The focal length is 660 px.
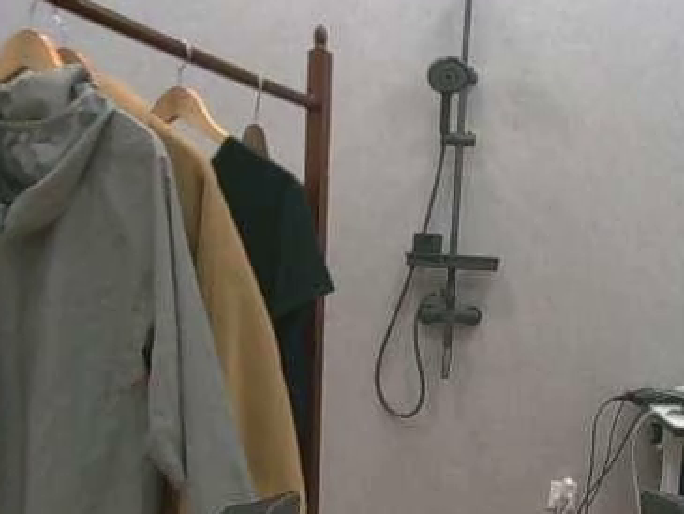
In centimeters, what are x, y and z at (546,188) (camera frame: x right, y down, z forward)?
(60.5, -20.0, 192.0)

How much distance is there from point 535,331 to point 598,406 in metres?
0.299

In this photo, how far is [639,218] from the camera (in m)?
1.879

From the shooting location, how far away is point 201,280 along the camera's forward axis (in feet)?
2.433

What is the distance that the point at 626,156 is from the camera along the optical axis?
6.201 ft

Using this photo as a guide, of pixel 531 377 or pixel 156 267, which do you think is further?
pixel 531 377

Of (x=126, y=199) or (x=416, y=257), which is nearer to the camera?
(x=126, y=199)

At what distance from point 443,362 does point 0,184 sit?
137.2cm

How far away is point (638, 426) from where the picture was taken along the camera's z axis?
1.788 m

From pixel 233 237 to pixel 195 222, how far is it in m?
0.043

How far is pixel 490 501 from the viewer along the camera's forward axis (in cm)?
190.8

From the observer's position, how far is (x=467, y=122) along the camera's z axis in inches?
77.04

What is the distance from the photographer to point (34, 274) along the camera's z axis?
2.426ft

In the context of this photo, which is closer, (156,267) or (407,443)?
(156,267)

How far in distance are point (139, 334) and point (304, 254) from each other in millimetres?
273

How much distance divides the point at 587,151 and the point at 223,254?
1476 millimetres

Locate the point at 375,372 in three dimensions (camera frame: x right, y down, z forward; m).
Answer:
(0.104, 0.352, 1.970)

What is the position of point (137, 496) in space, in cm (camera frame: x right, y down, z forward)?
(-21.5, 25.4, 69.5)

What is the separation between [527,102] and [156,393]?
1584 millimetres

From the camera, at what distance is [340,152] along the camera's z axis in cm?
198.7

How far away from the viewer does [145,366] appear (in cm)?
70.7
